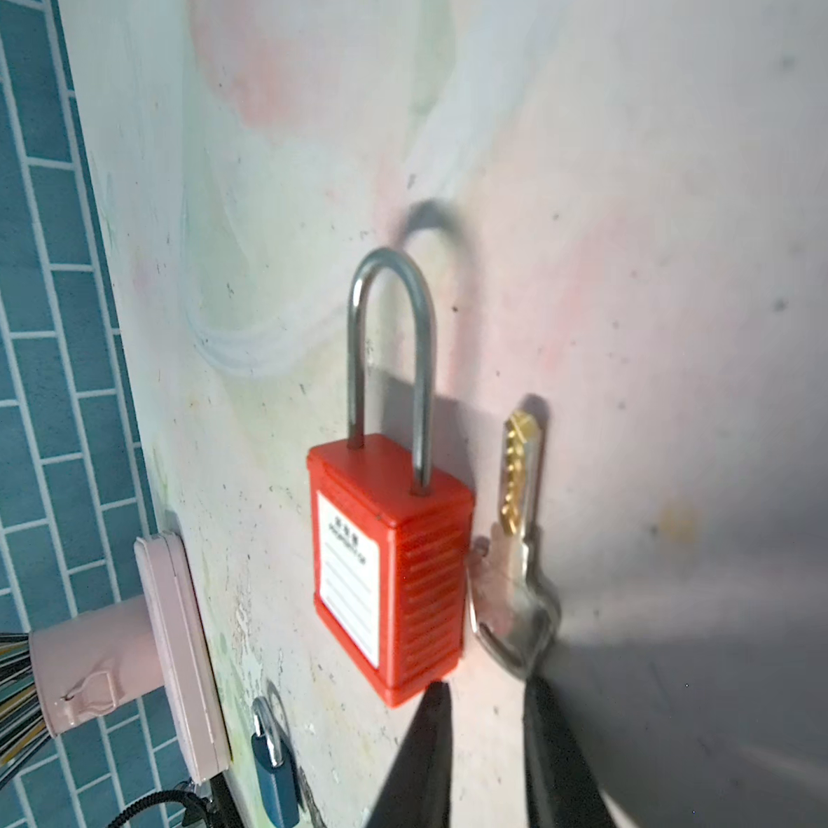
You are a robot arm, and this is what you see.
tool tip to the key at (513, 604), distance please
Measure in cm.
2.0
How far apart are the fingertips and the shackle at (382, 258), in cm?
8.5
What's the move from fingertips to the red padlock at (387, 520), per gripper axis, in cm? Count left and down and forward as positive.
(1.6, -3.4, 1.1)
